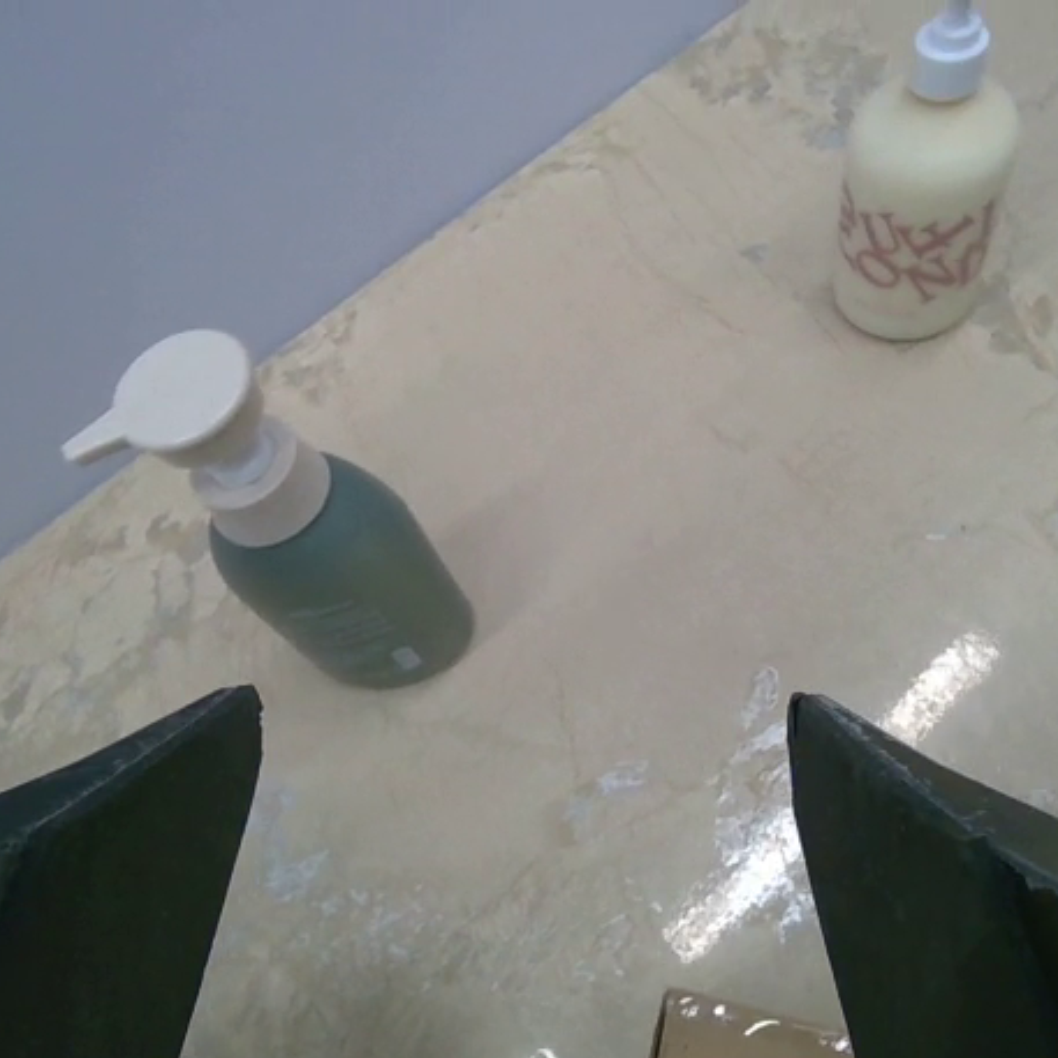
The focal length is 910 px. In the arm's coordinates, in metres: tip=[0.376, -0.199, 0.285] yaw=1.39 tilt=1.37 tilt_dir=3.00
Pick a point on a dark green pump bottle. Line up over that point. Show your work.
Dark green pump bottle: pixel (329, 568)
Spot straight below the gripper: (676, 934)
Error right in the image ≈ -0.114 m
Error up in the image ≈ 0.119 m
Image right, in the arm's axes = (cos(yaw), sin(yaw)) = (cos(1.39), sin(1.39)) = (0.180, 0.984)
Image up, in the arm's axes = (-sin(yaw), cos(yaw)) = (-0.984, 0.180)
Move = error right × image right + error up × image up = -0.114 × (0.180, 0.984) + 0.119 × (-0.984, 0.180) = (-0.138, -0.091) m
Goal = tip + move = (0.376, -0.199) + (-0.138, -0.091) = (0.238, -0.290) m
Length of the move = √((-0.138)² + (-0.091)²) = 0.165 m
Lined up before the move (within 0.02 m)? 0.165 ≥ 0.02, so no
